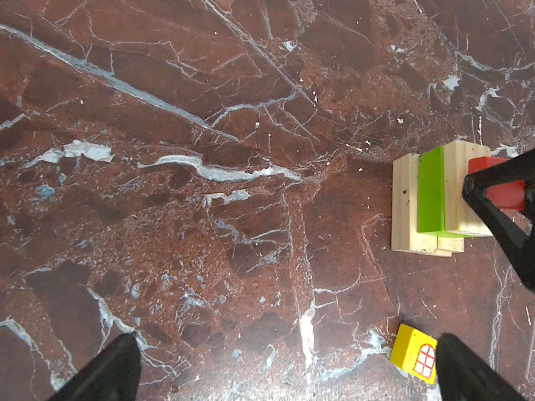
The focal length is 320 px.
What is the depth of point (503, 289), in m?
0.29
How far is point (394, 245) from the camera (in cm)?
26.9
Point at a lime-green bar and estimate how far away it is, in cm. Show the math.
Pixel: (431, 197)
Opposite edges: (423, 153), (440, 236)
Span in the image = √((440 − 423)² + (236 − 153)²) = 85 px
Physical span ≈ 6.4 cm
Distance = focal length × physical span ÷ span in the image = 320 × 6.4 ÷ 85 = 24.1 cm
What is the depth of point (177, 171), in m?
0.24
